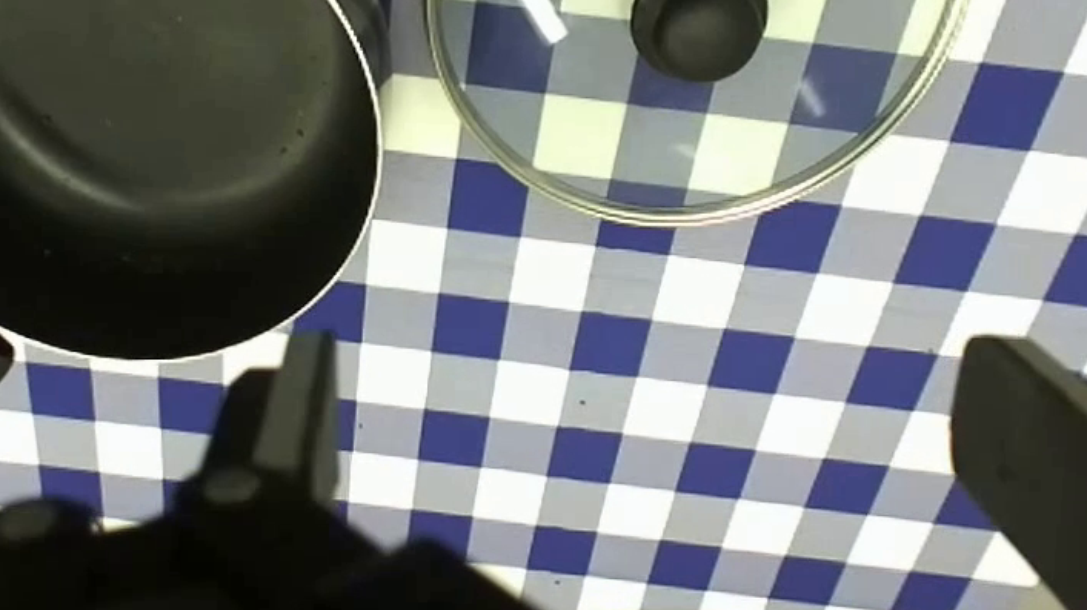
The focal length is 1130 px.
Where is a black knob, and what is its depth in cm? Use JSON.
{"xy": [704, 2], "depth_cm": 47.9}
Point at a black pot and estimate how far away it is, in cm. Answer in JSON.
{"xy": [96, 29], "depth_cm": 56.3}
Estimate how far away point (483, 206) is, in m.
0.602
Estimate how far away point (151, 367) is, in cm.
68.0
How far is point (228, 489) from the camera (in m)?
0.113
